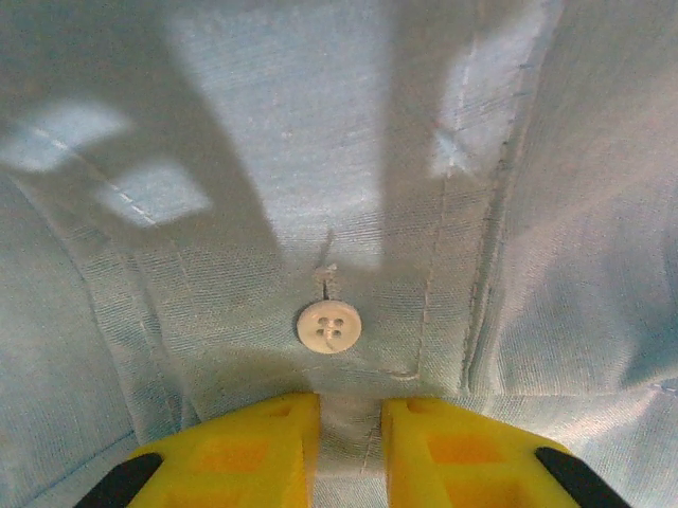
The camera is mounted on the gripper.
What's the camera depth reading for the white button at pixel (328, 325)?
roughly 8.0 cm
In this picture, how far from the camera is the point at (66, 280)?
roughly 7.6 cm
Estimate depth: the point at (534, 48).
roughly 6.4 cm
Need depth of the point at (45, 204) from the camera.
roughly 6.9 cm
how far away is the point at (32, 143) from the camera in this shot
roughly 6.5 cm
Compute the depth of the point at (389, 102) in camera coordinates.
roughly 6.7 cm
